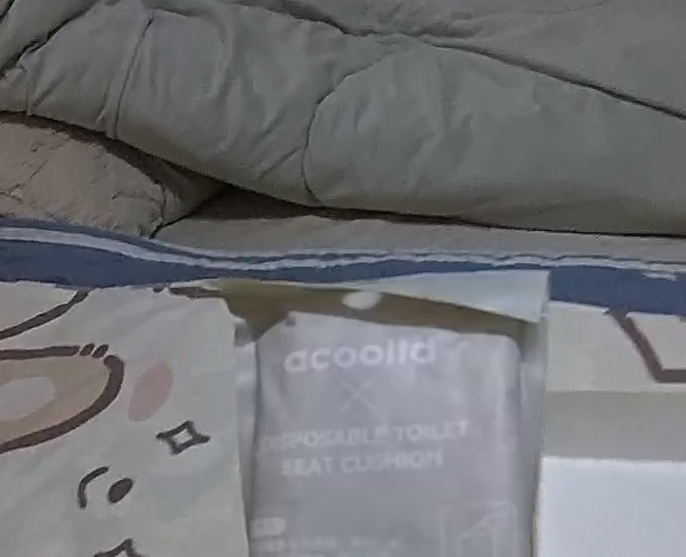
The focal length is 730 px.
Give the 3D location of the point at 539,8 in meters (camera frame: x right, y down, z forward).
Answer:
(0.212, -0.310, 0.761)

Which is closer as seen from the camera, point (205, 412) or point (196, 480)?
point (196, 480)

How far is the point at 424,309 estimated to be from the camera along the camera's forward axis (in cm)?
12.7

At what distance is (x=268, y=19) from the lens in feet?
2.478

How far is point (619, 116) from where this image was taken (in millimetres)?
650

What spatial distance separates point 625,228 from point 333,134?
0.946ft

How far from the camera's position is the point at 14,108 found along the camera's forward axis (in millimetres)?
665

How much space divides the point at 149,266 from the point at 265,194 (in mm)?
149

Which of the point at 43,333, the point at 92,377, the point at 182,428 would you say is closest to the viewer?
the point at 182,428

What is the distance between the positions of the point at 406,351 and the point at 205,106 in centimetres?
59.7

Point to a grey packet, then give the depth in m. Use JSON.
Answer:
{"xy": [389, 514], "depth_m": 0.117}

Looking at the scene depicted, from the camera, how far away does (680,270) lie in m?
0.572

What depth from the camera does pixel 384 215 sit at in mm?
721

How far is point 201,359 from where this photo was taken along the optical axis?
514 millimetres

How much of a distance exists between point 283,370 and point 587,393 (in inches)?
12.13

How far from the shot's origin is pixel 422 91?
0.699m

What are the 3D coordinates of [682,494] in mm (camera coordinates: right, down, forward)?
(198, 120, 377)

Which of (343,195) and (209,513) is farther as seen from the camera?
(343,195)
